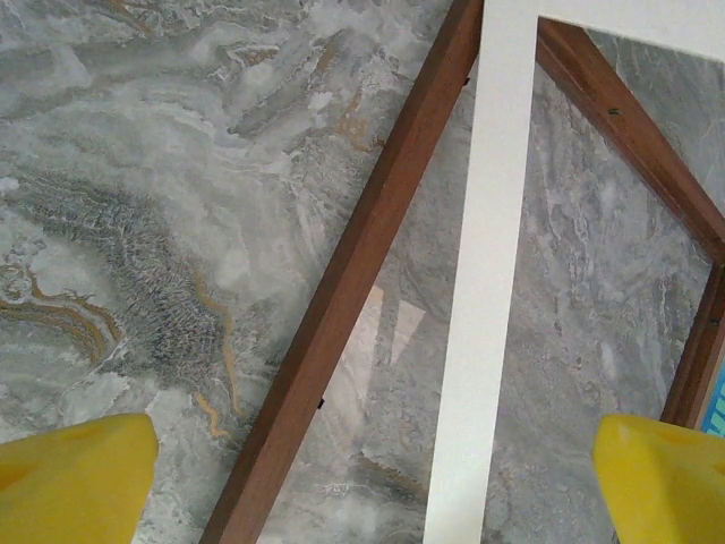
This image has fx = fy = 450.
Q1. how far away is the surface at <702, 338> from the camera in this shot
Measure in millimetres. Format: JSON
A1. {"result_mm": 359}

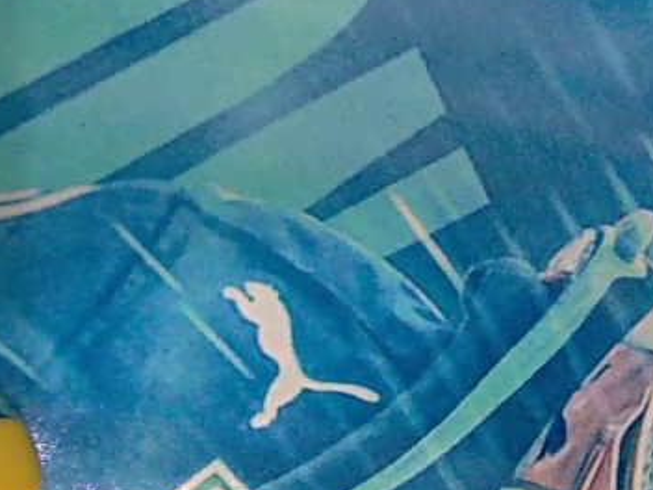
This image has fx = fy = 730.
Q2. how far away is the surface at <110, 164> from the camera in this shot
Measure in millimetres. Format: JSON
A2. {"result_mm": 90}

